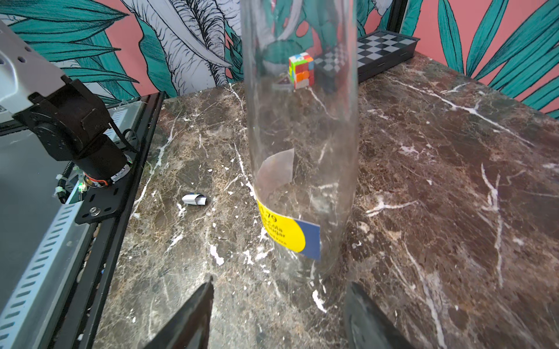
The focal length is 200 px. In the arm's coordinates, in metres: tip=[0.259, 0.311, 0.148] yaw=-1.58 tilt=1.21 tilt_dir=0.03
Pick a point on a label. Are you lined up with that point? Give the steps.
Label: at (285, 233)
Spot straight below the gripper: (290, 333)
Gap right in the image: about 0.004 m
Gap up in the image: about 0.045 m
Image right, in the arm's axes = (cos(yaw), sin(yaw)) = (cos(-1.58), sin(-1.58)) = (-0.009, -1.000)
Image up, in the arm's axes = (-sin(yaw), cos(yaw)) = (1.000, -0.009)
Move = gap right * image right + gap up * image up = 0.004 * (-0.009, -1.000) + 0.045 * (1.000, -0.009) = (0.045, -0.004) m
Target = tip + move = (0.259, 0.311) + (0.045, -0.004) = (0.304, 0.307) m
Length of the move = sqrt(0.045^2 + (-0.004)^2) = 0.045 m
Lined up (within 0.02 m)? 0.045 >= 0.02, so no
